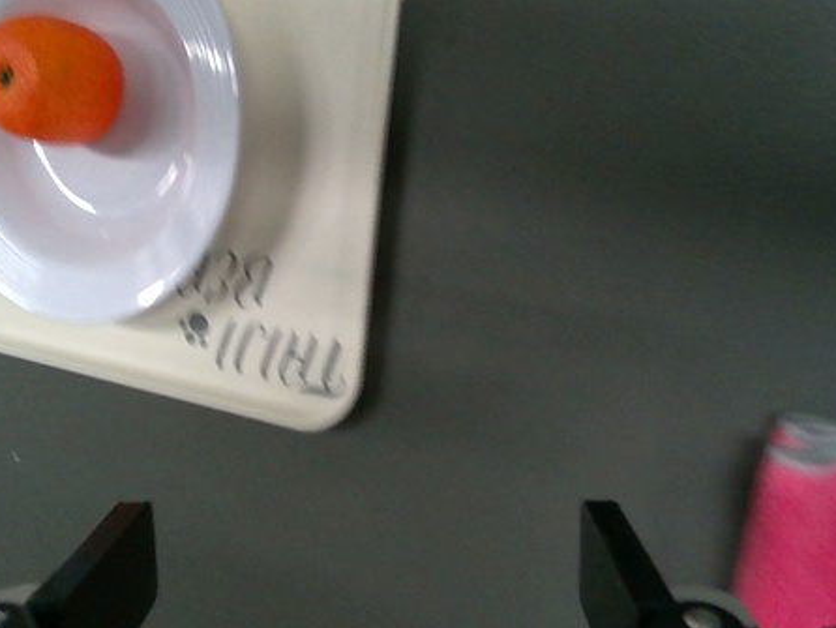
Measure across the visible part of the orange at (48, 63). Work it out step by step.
True size ≈ 6.5 cm
Endpoints: (48, 15), (48, 143)
Size in the image = 143 - 15 = 128 px
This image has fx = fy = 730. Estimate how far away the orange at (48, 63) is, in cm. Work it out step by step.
Depth = focal length · true size / size in the image = 730 · 6.5 / 128 = 37.1 cm
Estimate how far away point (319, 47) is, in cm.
37.1
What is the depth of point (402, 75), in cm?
35.8
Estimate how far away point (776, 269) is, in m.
0.307
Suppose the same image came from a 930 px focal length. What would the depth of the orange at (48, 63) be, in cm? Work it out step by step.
Depth = focal length · true size / size in the image = 930 · 6.5 / 128 = 47.2 cm
